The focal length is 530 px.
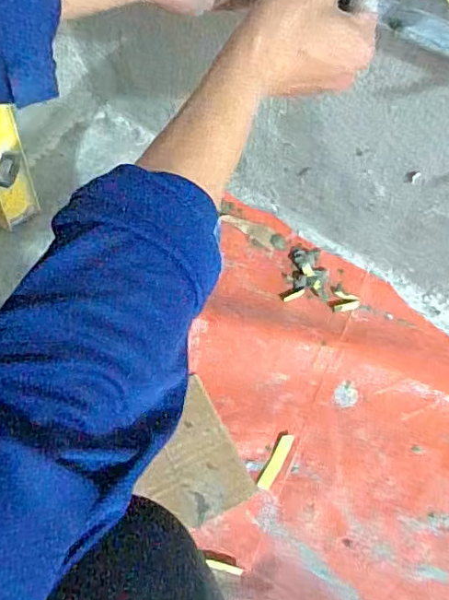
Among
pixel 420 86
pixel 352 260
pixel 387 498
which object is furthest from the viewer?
pixel 352 260

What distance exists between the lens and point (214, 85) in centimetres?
30.5

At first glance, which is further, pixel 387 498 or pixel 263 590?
pixel 387 498

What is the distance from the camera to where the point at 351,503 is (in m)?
0.559

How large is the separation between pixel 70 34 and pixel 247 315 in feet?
1.414

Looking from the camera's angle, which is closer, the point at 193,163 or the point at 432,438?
the point at 193,163

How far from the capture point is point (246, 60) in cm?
30.9

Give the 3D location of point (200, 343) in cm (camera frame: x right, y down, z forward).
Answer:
(-2.8, 4.9, 61.9)

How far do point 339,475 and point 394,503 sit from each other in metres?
0.060

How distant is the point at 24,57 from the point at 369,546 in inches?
20.61

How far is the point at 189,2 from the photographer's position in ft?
1.184

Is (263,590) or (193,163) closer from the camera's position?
(193,163)

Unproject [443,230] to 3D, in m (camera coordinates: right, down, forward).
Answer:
(0.226, -0.071, 0.543)

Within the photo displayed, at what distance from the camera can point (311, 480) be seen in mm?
569

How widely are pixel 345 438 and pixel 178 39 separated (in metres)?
0.493

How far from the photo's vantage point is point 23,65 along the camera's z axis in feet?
1.090

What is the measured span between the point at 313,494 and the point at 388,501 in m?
0.077

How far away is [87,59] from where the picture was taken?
2.404ft

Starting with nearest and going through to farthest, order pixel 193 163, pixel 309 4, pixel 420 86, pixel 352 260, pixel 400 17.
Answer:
pixel 193 163 < pixel 309 4 < pixel 400 17 < pixel 420 86 < pixel 352 260

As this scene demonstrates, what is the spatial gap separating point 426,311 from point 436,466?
0.181 metres

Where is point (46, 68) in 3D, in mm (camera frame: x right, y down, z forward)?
(-115, -150, 339)

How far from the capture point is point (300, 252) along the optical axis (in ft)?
2.240

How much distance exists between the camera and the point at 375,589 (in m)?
0.521
